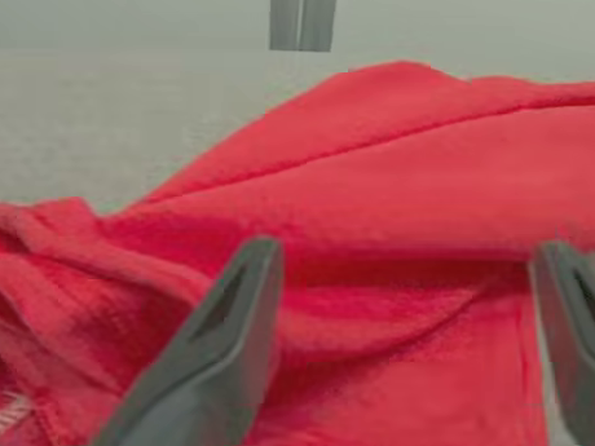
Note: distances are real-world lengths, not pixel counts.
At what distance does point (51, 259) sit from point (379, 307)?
0.332ft

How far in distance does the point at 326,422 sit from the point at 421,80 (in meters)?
0.17

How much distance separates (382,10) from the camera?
755mm

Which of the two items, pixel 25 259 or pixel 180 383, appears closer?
pixel 180 383

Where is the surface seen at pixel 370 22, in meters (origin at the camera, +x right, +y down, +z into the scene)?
(0.090, -0.246, 0.762)

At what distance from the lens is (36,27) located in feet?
2.30

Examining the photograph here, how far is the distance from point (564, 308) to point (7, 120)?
30.8 centimetres

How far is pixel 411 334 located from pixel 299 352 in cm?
4.4

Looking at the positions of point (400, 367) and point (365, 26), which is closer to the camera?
point (400, 367)

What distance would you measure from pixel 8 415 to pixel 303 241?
95 mm

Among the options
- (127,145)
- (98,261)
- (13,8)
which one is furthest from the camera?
(13,8)

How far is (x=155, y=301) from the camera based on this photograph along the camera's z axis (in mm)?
164

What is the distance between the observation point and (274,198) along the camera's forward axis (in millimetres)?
209

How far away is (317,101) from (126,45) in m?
0.52

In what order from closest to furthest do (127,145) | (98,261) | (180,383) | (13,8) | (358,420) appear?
(180,383) < (98,261) < (358,420) < (127,145) < (13,8)

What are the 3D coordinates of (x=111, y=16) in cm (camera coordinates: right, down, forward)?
(-19.7, -22.4, 70.7)

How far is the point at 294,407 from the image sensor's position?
0.19 metres

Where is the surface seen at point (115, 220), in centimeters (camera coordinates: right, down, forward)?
(-5.4, -0.1, 19.8)

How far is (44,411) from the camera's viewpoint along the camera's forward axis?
166 millimetres

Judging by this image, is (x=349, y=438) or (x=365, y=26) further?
(x=365, y=26)

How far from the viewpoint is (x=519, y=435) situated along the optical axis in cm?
17.9

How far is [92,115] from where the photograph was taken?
1.099 feet

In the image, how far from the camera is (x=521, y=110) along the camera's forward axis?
269mm
